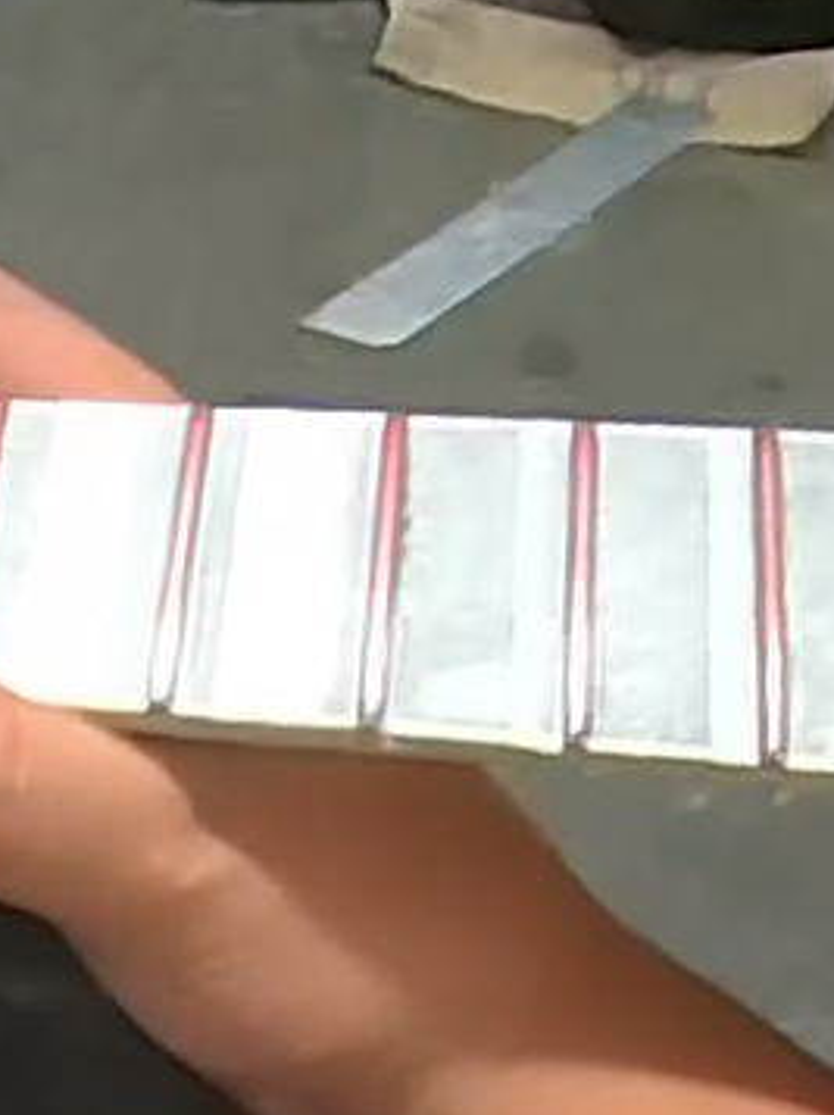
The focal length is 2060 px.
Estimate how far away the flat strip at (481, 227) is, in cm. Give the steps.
Endpoints: (338, 340), (696, 101)
Physical span ≈ 9.3 cm
Span in the image = √((696 - 338)² + (340 - 101)²) = 430 px
Distance = focal length × physical span / span in the image = 2060 × 9.3 / 430 = 44.6 cm
